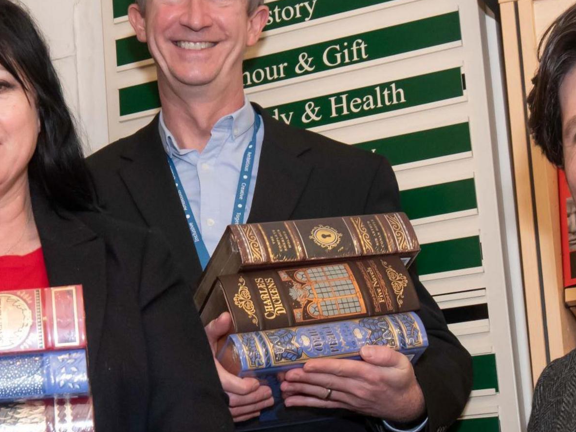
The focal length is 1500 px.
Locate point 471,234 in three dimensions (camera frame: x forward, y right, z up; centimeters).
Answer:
(296, 35, -4)

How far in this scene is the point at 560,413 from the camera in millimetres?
1824

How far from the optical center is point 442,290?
2.96 m

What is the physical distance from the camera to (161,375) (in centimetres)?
182

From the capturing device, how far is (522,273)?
2.85 meters

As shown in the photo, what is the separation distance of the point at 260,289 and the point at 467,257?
3.02 feet

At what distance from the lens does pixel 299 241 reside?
7.11 feet

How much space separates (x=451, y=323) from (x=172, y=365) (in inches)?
47.9

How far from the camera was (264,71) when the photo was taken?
128 inches

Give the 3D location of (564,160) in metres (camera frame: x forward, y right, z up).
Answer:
(1.80, 0.32, 0.07)

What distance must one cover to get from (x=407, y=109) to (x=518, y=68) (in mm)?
473

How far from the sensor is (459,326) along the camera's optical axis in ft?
9.65

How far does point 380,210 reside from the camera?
2528 mm

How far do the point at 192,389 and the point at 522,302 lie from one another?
1.30 metres

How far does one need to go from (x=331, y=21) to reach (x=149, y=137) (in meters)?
0.71

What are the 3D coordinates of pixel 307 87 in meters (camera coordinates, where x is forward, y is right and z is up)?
(3.20, 0.04, 0.27)

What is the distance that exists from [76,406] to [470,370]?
1.05m

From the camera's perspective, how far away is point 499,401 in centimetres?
288

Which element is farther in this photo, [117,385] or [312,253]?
[312,253]
